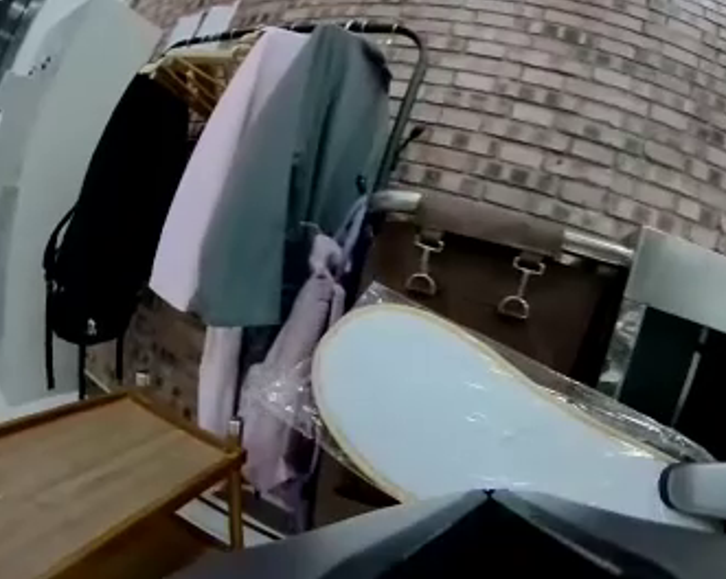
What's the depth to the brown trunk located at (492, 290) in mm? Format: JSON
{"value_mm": 329}
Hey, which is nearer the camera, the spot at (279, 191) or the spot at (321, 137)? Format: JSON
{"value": "spot at (279, 191)"}
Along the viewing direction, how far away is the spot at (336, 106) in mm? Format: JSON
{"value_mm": 619}
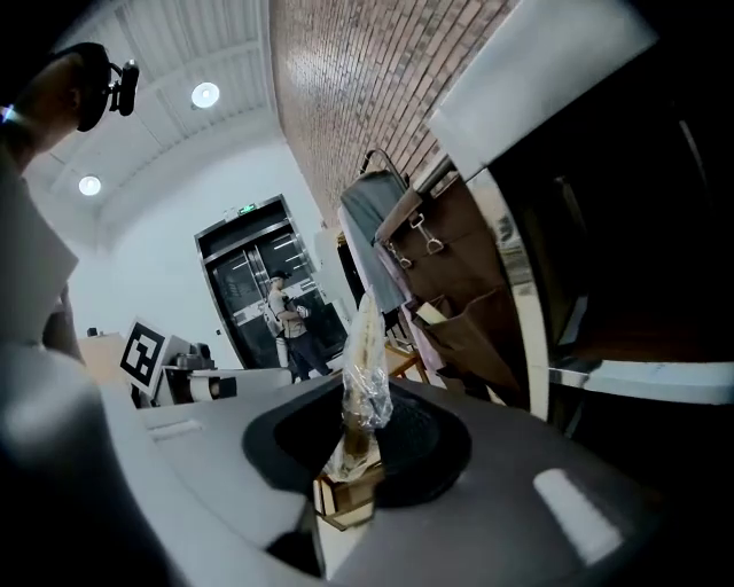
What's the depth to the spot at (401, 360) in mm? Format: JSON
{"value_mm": 605}
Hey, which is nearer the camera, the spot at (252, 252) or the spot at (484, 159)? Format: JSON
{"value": "spot at (484, 159)"}
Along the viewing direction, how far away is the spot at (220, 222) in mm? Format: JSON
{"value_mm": 2659}
